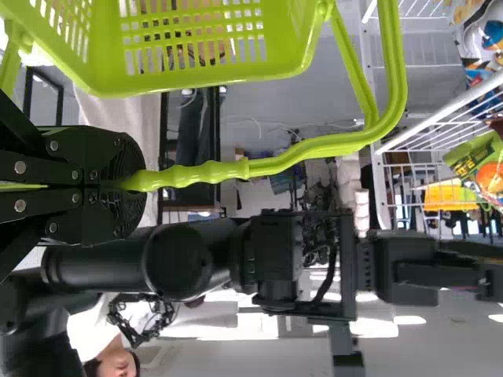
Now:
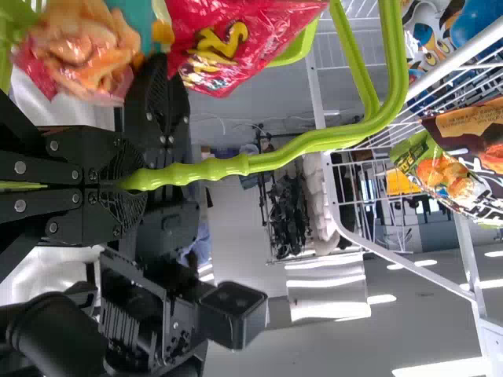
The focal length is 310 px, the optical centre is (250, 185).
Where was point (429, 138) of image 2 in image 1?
[496, 141]
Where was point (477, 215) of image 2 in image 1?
out of view
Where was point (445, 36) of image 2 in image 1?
out of view
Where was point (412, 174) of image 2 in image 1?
[470, 180]
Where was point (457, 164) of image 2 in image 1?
out of view
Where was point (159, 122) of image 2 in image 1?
moved
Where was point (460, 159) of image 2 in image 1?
out of view
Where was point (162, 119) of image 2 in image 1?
moved
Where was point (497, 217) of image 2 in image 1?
out of view
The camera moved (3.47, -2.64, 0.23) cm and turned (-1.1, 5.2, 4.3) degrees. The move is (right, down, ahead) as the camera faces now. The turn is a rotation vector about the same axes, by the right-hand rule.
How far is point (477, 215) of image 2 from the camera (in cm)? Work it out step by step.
In image 1: out of view, so can't triangulate
Estimated depth ≈ 51.1 cm
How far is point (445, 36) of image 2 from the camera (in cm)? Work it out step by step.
In image 1: out of view, so can't triangulate
Estimated depth ≈ 44.5 cm
